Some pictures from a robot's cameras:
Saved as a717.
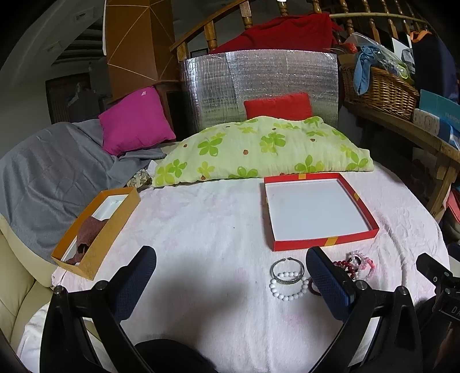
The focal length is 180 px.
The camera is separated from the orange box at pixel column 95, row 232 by 39.0 cm.
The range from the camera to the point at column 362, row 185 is 48.7 cm.
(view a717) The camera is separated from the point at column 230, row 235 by 40.3 cm.
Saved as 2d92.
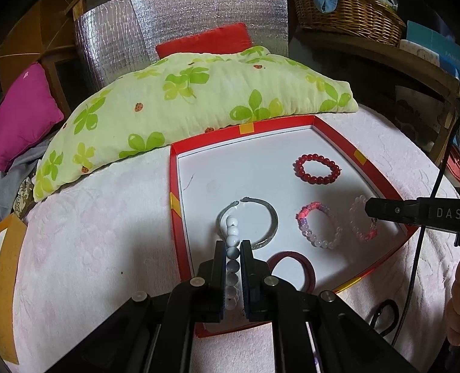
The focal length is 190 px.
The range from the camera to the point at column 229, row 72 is 32.8 cm.
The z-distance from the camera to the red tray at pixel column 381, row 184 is 19.2 cm.
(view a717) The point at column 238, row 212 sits 46.8 cm from the camera.
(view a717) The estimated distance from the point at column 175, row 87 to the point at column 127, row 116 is 41.5 cm.
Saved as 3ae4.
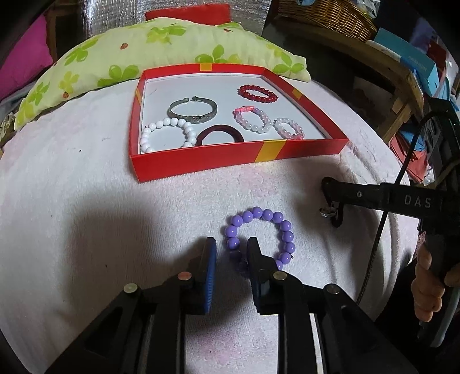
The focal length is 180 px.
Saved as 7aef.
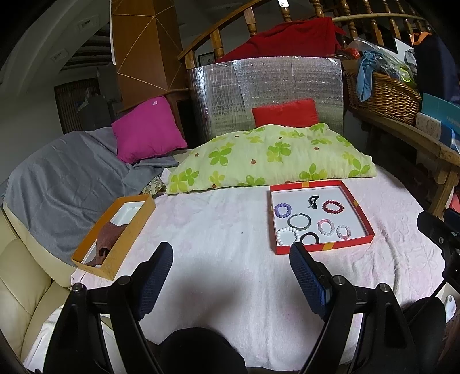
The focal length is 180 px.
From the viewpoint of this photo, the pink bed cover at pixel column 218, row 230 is 49.5 cm away.
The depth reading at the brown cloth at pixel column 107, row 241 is 43.4 cm.
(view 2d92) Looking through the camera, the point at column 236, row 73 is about 32.6 cm away.
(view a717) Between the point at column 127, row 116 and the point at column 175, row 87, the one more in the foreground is the point at column 127, row 116.
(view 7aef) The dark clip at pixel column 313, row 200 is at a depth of 51.1 cm.
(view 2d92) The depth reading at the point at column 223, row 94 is 32.1 cm.
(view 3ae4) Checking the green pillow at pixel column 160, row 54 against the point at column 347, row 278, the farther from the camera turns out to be the green pillow at pixel column 160, row 54.
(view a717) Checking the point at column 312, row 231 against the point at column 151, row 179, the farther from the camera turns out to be the point at column 151, row 179.
